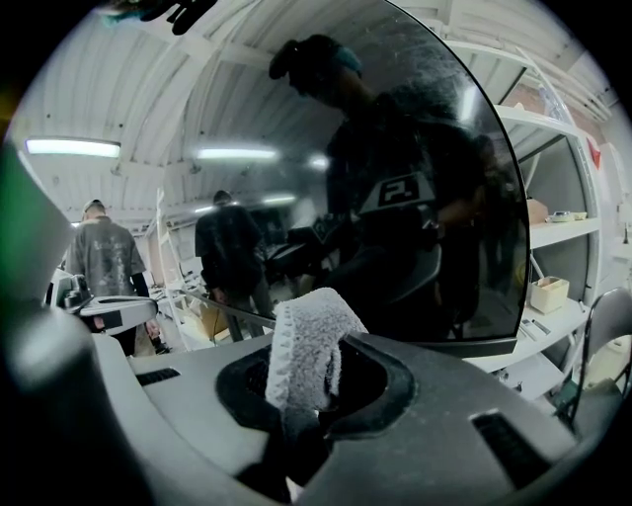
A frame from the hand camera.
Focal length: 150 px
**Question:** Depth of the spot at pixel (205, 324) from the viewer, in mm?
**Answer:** 887 millimetres.

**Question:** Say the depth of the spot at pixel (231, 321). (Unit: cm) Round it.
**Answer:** 63 centimetres.

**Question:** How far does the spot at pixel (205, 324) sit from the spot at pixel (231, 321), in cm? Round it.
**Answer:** 52 centimetres.

